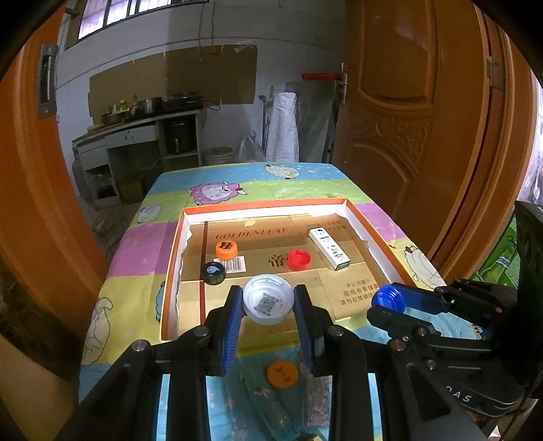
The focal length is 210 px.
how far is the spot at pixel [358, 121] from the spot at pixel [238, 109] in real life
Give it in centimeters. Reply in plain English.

A straight line from the spot at pixel [238, 109] to the spot at pixel [358, 121] would be 139.2 cm long.

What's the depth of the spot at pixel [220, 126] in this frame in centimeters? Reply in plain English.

From the lens, the spot at pixel [220, 126] is about 181.4 cm away.

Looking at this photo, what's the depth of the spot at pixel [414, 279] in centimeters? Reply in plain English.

The range from the camera to the spot at pixel [414, 279] is 26.6 cm.

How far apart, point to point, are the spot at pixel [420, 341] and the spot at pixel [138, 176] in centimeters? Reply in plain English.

Taking depth into account, the spot at pixel [420, 341] and the spot at pixel [138, 176] are 201.7 cm apart.

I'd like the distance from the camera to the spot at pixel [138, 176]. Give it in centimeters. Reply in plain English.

The distance from the camera to the spot at pixel [138, 176] is 154.3 cm.

